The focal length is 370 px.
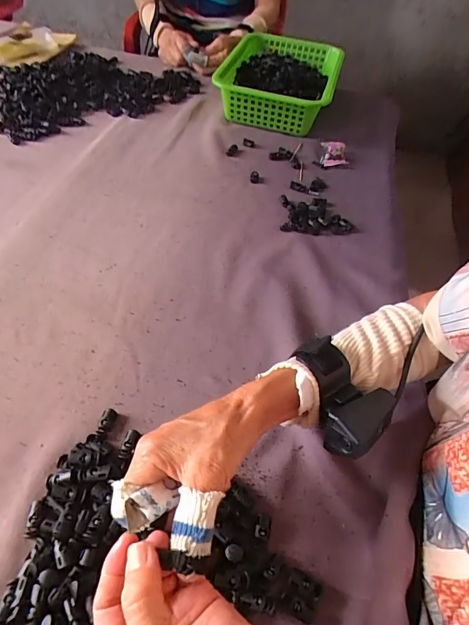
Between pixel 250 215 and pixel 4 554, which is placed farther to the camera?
pixel 250 215

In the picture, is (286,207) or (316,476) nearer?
(316,476)

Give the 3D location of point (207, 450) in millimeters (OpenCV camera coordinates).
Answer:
(-17, 89, 240)

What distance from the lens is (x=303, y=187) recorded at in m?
0.632

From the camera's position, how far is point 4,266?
47.5cm

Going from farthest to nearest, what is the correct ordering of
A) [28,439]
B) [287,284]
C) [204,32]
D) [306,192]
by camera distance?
[204,32]
[306,192]
[287,284]
[28,439]

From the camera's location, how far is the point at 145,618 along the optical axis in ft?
0.610

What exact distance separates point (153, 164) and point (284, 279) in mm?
325

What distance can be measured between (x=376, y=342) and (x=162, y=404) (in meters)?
0.218

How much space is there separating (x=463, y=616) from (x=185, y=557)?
0.177 metres

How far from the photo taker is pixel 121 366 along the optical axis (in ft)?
1.335

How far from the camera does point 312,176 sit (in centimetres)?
65.2

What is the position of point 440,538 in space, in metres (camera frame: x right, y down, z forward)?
(0.155, 0.170, 0.281)

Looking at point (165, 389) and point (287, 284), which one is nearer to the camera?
point (165, 389)

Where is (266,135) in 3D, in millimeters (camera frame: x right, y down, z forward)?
(62, -342, 721)

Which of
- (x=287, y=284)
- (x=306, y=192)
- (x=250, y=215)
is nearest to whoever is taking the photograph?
(x=287, y=284)

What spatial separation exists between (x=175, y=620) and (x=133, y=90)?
0.859 metres

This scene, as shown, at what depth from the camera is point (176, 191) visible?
59.0cm

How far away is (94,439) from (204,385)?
0.389ft

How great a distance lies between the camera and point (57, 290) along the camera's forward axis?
1.515ft

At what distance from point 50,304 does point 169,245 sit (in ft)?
0.565

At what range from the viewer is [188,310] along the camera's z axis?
456mm

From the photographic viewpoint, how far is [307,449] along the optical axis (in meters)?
0.362
